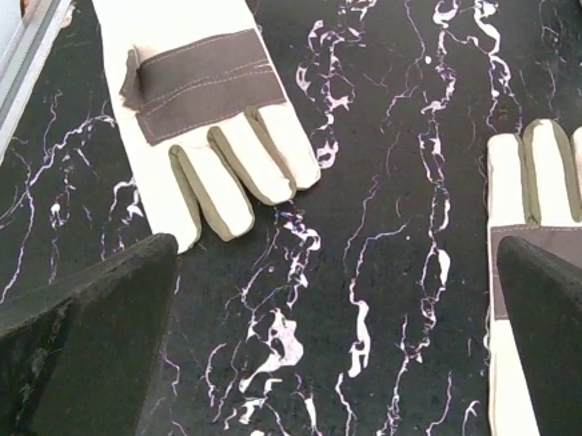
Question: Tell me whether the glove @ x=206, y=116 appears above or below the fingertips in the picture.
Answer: Above

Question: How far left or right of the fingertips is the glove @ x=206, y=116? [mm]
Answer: Left: 106 mm

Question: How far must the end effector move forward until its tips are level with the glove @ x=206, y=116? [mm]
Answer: 222 mm

